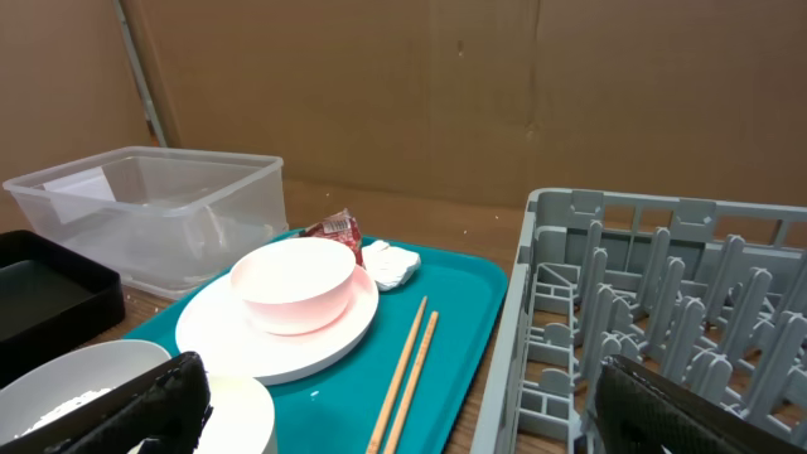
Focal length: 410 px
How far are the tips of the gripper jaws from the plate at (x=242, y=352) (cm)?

~30.8 cm

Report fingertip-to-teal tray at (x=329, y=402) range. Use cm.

~24.4 cm

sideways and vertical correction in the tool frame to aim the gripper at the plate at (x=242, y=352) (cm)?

14.0 cm to the left, then 17.9 cm down

